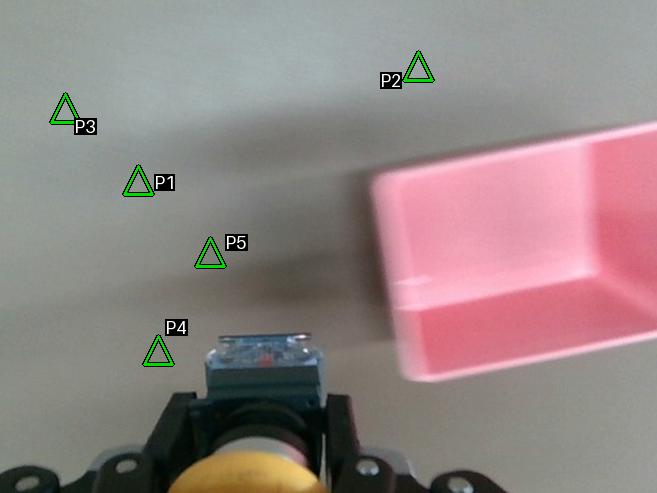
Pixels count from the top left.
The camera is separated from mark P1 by 0.30 metres.
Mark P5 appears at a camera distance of 0.32 metres.
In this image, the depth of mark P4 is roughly 0.33 metres.
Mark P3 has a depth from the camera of 0.29 metres.
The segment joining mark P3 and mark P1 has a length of 0.06 metres.
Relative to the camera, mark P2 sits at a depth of 0.30 metres.
